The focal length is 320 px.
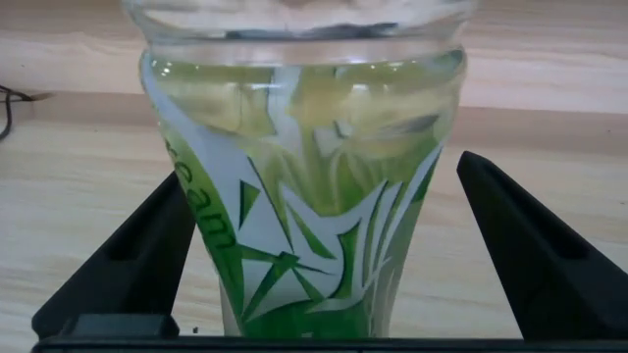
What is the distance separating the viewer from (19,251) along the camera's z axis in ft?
0.870

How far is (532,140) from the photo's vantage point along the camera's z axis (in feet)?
1.293

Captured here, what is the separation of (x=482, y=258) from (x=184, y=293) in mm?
222

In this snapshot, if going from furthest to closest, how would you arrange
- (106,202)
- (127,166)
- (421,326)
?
1. (127,166)
2. (106,202)
3. (421,326)

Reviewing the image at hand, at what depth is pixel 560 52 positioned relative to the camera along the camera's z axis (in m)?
0.407

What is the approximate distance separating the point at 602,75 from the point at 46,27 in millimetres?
857

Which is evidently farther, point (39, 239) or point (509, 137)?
point (509, 137)

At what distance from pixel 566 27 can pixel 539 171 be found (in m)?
0.194

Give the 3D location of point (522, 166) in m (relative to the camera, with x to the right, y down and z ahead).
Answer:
(0.229, -0.010, 0.353)

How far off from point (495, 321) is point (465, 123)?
302mm

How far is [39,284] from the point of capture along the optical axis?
23.6cm

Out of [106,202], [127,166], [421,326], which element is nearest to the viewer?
[421,326]

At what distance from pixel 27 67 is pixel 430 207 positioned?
75.4 cm

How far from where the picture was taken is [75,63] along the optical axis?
58.1 centimetres

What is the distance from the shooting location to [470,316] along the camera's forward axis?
210 millimetres

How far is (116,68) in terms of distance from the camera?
0.567 metres

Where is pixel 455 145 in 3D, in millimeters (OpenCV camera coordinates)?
(172, -36, 390)

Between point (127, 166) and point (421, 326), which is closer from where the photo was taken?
point (421, 326)

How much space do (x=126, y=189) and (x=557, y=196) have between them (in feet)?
1.422

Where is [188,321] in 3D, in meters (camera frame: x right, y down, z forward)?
(-0.080, 0.094, 0.207)

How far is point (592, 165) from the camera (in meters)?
0.348

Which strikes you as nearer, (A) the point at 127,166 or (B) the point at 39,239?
(B) the point at 39,239

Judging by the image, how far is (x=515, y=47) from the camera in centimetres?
41.3
